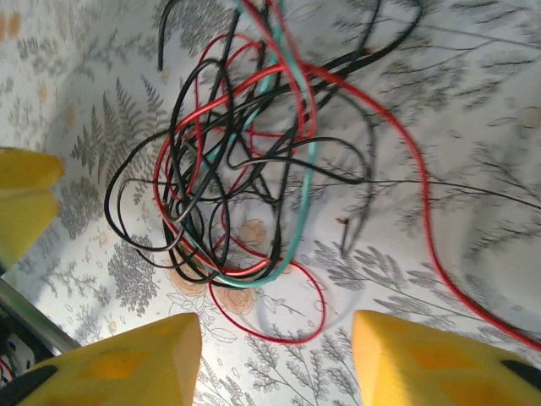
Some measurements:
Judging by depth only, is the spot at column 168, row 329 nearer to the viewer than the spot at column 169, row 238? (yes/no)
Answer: Yes
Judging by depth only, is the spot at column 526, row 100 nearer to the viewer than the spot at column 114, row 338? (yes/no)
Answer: No
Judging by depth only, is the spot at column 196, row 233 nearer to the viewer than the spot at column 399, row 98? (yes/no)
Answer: No
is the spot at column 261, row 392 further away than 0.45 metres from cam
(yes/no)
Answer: No
